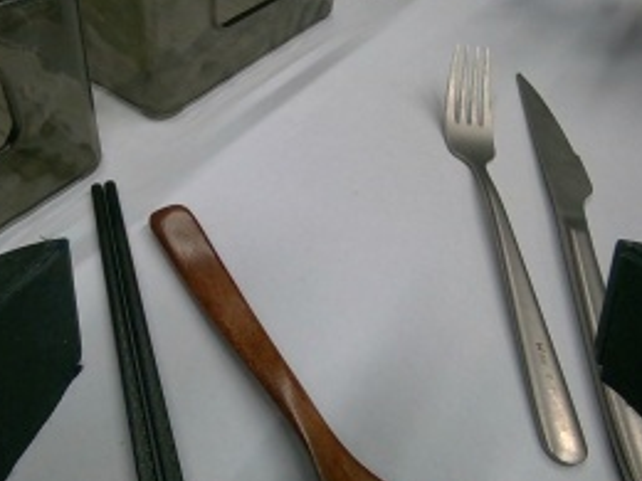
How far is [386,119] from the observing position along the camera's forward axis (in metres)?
0.26

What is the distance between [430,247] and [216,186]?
0.09 meters

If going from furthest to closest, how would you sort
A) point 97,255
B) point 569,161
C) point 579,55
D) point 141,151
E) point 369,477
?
point 579,55, point 569,161, point 141,151, point 97,255, point 369,477

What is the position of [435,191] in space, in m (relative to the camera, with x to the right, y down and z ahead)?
(0.049, -0.022, 0.234)

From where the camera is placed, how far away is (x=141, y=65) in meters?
0.22

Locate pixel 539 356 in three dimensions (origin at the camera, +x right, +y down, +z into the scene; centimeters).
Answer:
(7.3, 3.9, 18.5)

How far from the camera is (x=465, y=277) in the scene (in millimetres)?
206

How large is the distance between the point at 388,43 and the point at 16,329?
286 millimetres

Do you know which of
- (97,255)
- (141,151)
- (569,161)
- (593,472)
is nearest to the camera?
(593,472)

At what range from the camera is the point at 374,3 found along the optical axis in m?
0.34

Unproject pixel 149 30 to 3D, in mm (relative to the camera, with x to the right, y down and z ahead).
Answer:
(-67, -82, 202)

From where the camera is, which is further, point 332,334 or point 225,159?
point 225,159

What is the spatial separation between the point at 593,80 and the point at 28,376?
337 millimetres

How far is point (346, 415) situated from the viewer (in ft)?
0.54

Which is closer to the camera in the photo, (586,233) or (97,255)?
(97,255)

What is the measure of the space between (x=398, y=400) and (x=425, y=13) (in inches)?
10.39

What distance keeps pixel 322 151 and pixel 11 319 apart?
0.606 ft

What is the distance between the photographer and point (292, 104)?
258 mm

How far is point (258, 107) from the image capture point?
0.25 meters

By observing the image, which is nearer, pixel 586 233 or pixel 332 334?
pixel 332 334

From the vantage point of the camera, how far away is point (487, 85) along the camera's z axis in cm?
27.4

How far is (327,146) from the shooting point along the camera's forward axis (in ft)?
0.80

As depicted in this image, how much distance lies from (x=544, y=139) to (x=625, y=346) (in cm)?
20.5
